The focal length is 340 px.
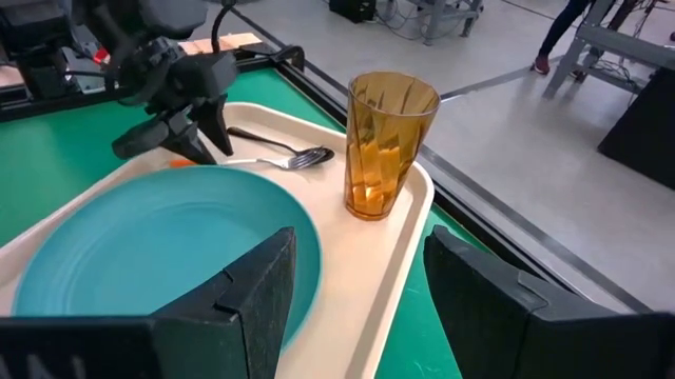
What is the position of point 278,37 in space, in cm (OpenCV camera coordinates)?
(-44.9, -122.4, 281.3)

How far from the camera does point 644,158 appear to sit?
2029 millimetres

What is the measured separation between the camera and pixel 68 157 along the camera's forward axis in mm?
438

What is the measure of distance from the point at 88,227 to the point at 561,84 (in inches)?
124.82

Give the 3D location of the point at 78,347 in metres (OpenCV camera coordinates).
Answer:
(-0.026, 0.017, 0.035)

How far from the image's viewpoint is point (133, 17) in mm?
299

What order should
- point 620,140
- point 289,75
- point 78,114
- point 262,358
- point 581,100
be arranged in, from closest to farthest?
point 262,358 → point 78,114 → point 289,75 → point 620,140 → point 581,100

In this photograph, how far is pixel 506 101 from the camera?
2509mm

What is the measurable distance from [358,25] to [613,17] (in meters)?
1.905

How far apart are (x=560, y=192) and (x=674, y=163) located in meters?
0.730

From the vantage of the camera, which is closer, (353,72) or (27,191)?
(27,191)

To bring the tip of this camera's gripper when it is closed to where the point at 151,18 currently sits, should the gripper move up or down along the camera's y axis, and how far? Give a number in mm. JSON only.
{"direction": "up", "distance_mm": 160}

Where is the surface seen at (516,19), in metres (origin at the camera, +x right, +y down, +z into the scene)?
(2.050, -1.886, 3.844)

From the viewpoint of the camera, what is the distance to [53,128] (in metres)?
0.473

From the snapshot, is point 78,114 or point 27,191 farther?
point 78,114

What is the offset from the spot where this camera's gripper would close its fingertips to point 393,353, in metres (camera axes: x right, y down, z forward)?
(0.043, 0.129, 0.196)

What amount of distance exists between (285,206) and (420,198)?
0.563ft

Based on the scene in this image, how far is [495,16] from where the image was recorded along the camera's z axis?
3.854 m

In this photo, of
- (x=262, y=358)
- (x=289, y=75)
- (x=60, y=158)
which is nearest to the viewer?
(x=262, y=358)

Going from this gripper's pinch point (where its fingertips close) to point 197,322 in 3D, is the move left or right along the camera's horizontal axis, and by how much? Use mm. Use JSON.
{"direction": "left", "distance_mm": 28}

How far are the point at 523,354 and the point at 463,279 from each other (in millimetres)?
22

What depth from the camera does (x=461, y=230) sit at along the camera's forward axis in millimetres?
421

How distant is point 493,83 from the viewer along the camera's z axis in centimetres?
268.9

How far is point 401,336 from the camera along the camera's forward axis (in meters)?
0.317

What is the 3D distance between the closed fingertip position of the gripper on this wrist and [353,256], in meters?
0.273

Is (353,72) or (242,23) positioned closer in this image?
(353,72)

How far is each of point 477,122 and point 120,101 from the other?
2163mm
